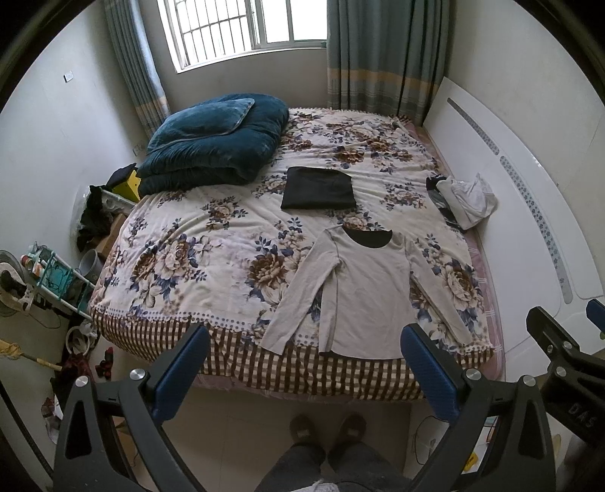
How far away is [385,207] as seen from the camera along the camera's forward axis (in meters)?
0.931

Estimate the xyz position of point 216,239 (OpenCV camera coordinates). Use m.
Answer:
(-0.341, -0.058, 0.880)

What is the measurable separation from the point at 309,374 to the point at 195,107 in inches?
61.27

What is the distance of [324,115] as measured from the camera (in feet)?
4.467

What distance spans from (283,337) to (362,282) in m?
0.317

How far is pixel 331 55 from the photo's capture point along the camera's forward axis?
1.174 meters

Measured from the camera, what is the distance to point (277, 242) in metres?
0.867

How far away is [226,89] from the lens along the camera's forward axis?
1.563 metres

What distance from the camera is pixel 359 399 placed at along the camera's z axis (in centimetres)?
61.7

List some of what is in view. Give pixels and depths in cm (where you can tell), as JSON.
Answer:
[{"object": "folded black garment", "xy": [320, 187], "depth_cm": 97.0}, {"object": "flowered bed", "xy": [197, 249], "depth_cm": 86.0}, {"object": "white headboard panel", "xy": [529, 197]}, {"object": "wire rack", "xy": [56, 280]}, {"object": "folded blue quilt", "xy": [215, 144], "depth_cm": 94.2}]

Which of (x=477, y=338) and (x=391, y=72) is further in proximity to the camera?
(x=391, y=72)

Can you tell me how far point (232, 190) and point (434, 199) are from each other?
93.7cm

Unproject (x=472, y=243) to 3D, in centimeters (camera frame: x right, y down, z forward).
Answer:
(74.5, -4.5, 81.6)

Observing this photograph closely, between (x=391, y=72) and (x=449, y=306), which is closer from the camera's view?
(x=449, y=306)

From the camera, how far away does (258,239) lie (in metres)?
0.876

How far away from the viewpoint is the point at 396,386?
22.45 inches

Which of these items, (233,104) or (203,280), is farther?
(233,104)

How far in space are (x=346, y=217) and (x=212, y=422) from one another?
120.0 centimetres
